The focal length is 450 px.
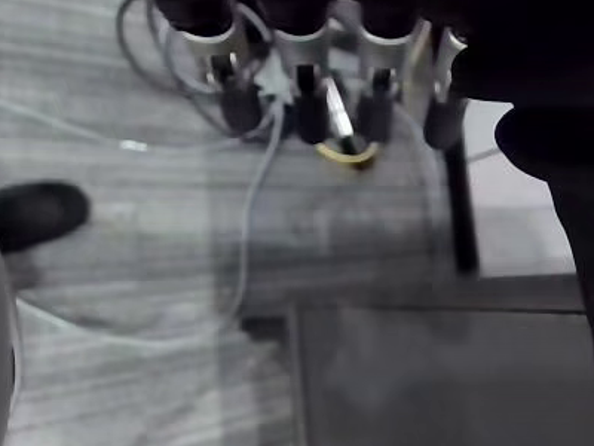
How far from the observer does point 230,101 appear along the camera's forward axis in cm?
14.5

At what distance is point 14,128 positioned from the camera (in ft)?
1.847

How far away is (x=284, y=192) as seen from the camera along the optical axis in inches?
26.73

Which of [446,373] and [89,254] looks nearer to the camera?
[446,373]

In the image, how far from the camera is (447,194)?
80.6cm

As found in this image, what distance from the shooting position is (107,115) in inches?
23.59

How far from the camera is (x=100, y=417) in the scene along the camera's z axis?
0.549 metres

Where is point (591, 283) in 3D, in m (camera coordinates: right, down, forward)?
(0.042, 0.009, 0.059)

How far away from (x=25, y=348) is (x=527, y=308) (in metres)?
0.538

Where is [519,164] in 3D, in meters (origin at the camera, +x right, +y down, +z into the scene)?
(0.031, -0.008, 0.059)

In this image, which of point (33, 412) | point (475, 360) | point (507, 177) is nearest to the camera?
point (475, 360)

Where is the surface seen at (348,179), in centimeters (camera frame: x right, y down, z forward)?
(8.6, -7.3, 72.6)

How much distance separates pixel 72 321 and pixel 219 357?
0.180 metres

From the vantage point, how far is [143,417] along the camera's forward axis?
1.862 ft

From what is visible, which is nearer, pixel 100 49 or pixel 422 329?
pixel 422 329

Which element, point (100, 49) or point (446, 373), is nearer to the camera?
point (446, 373)

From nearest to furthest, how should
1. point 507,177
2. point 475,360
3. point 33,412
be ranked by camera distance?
point 475,360 → point 33,412 → point 507,177

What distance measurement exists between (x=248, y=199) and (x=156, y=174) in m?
0.127

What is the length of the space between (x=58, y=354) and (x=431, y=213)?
593mm

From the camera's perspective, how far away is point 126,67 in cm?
61.6

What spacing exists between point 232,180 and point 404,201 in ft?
1.001

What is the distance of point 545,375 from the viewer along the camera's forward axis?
0.568 ft

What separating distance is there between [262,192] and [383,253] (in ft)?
0.751
